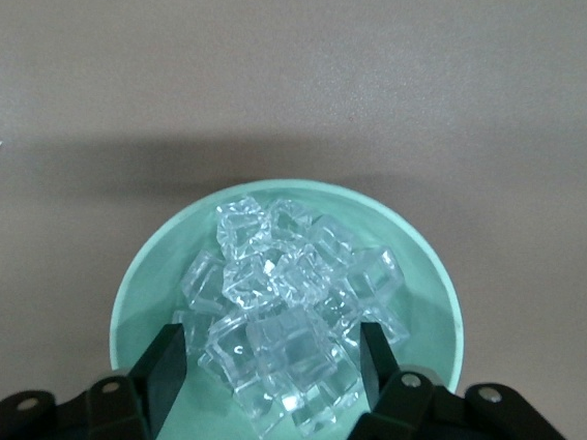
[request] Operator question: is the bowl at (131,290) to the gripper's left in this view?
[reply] Yes.
